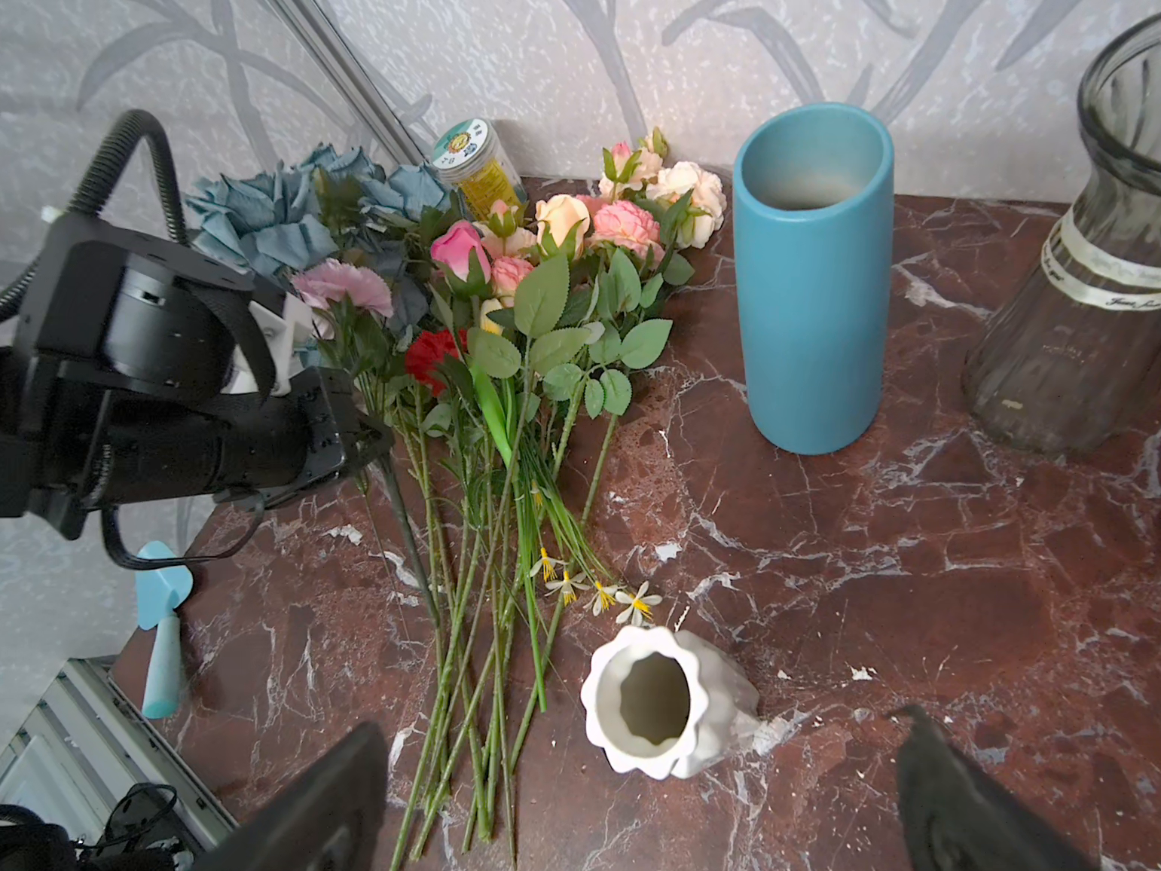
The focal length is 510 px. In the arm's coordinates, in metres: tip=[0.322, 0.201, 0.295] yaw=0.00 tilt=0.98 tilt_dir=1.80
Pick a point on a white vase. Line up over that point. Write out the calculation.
White vase: pixel (715, 735)
Where the gripper would land: (778, 740)
Offset right in the picture ≈ -0.010 m
Offset up in the picture ≈ 0.003 m
Picture right, in the arm's axes = (cos(yaw), sin(yaw)) = (cos(0.00), sin(0.00)) = (1.000, 0.000)
Picture up, in the arm's axes = (-sin(yaw), cos(yaw)) = (0.000, 1.000)
Move = offset right · picture right + offset up · picture up = -0.010 · (1.000, 0.000) + 0.003 · (0.000, 1.000) = (-0.010, 0.003) m
Target = tip + move = (0.322, 0.201) + (-0.010, 0.003) = (0.312, 0.204) m
Distance to move = √((-0.010)² + 0.003²) = 0.010 m
Lined up before moving (within 0.02 m)? 0.010 < 0.02, so yes
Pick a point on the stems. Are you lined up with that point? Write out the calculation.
Stems: pixel (472, 547)
Where the gripper would land: (778, 740)
Offset right in the picture ≈ -0.261 m
Offset up in the picture ≈ 0.146 m
Picture right, in the arm's axes = (cos(yaw), sin(yaw)) = (cos(0.00), sin(0.00)) = (1.000, 0.000)
Picture up, in the arm's axes = (-sin(yaw), cos(yaw)) = (0.000, 1.000)
Move = offset right · picture right + offset up · picture up = -0.261 · (1.000, 0.000) + 0.146 · (0.000, 1.000) = (-0.261, 0.146) m
Target = tip + move = (0.322, 0.201) + (-0.261, 0.146) = (0.061, 0.347) m
Distance to move = √((-0.261)² + 0.146²) = 0.299 m
Lined up (within 0.02 m)? 0.299 ≥ 0.02, so no
